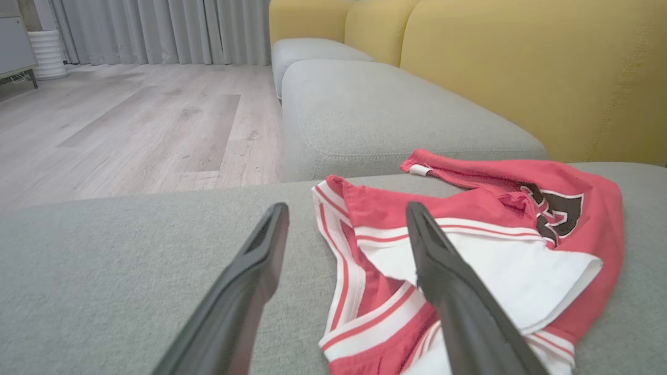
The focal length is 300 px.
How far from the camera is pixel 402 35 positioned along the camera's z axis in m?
1.510

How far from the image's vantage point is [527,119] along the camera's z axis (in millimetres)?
767

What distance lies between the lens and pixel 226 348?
0.066 metres

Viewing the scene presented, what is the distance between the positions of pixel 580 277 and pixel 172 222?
337 mm

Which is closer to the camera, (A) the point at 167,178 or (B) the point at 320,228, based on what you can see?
(B) the point at 320,228

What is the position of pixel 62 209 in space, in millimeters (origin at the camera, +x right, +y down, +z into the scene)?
(-282, 23, 314)

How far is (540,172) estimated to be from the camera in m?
0.302

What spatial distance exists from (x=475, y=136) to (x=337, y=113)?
0.306 m

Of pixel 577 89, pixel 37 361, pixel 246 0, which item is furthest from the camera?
pixel 246 0

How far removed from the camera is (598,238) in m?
0.217

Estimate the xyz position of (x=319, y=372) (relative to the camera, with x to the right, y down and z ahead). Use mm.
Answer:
(-8, 105, 168)

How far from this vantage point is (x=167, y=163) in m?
1.215

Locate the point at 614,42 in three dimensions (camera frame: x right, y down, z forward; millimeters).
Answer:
(570, -295, 560)

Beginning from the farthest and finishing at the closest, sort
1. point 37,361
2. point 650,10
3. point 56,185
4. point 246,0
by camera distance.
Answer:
point 246,0, point 56,185, point 650,10, point 37,361

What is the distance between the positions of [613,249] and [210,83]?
8.707ft

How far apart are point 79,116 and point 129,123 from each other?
1.139ft

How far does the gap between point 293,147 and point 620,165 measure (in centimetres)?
62.9

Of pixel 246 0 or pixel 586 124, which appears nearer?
pixel 586 124

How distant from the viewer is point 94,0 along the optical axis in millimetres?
2760

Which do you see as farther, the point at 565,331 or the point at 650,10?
the point at 650,10

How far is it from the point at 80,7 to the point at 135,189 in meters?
2.950

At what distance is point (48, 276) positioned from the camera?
9.21 inches

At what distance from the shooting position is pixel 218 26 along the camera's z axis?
10.102ft
